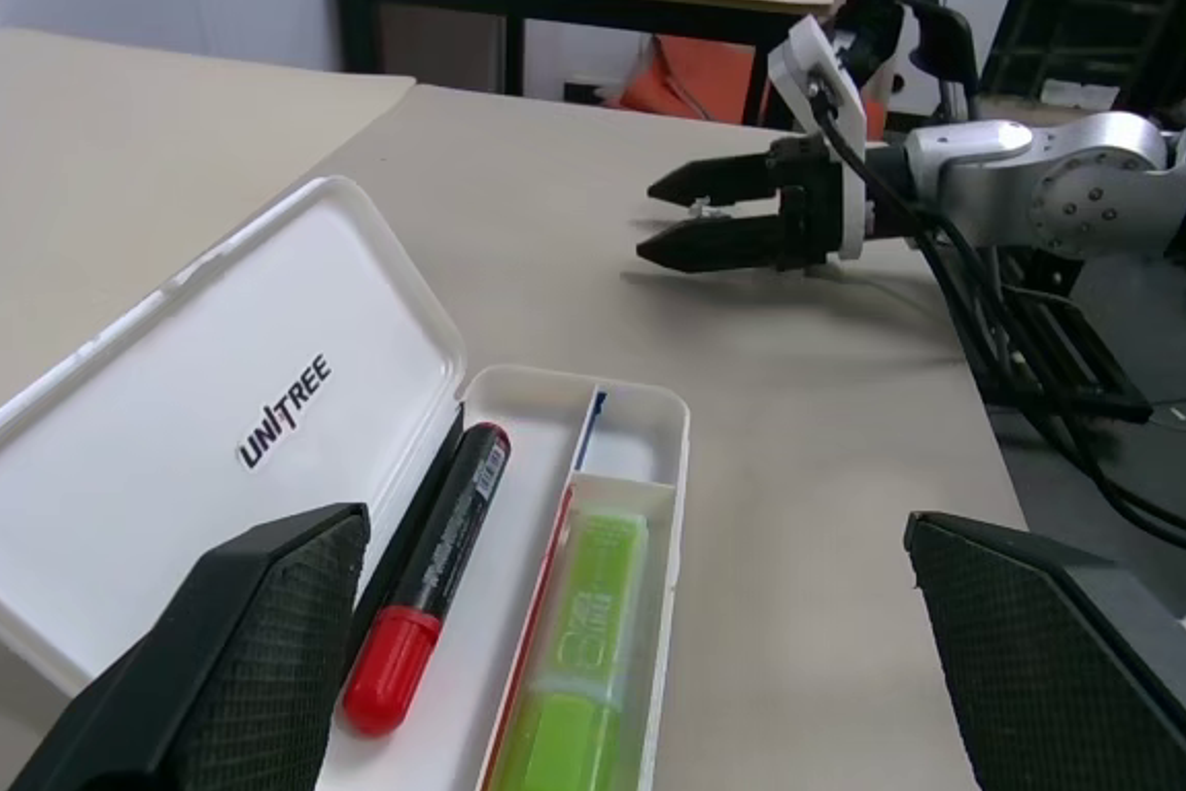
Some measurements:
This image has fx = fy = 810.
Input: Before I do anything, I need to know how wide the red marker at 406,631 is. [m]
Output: 0.016
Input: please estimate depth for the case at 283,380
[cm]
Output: 22.8
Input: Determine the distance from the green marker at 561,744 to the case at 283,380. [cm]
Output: 12.7
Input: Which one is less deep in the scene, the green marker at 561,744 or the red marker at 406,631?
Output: green marker
